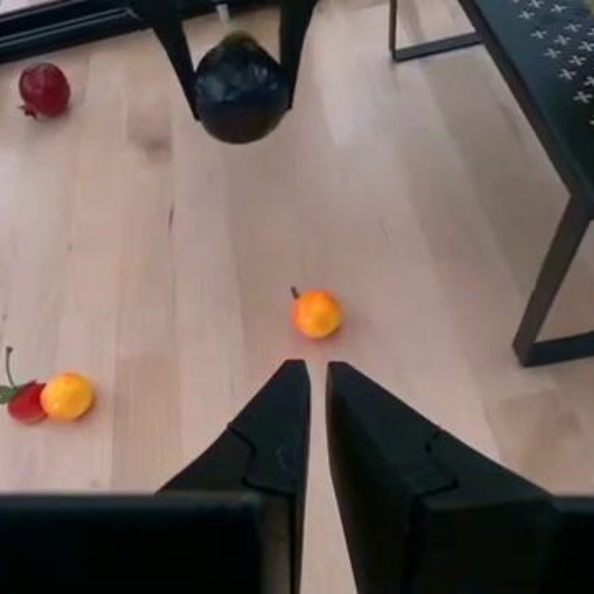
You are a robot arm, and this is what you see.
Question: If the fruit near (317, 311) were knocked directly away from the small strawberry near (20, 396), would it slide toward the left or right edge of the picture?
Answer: right

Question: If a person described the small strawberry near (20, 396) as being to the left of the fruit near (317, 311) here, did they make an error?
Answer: no

